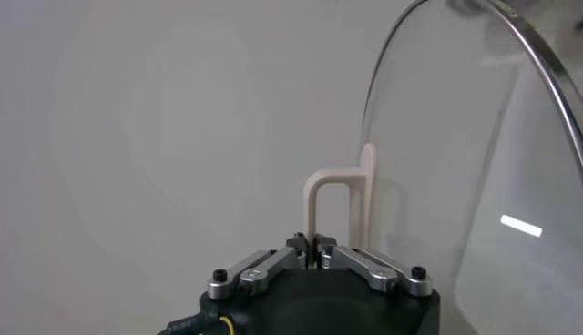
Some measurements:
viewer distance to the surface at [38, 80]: 53.5 centimetres
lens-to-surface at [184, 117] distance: 54.3 centimetres
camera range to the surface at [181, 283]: 62.2 centimetres
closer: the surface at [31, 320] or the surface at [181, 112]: the surface at [181, 112]
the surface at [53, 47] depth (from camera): 52.3 centimetres
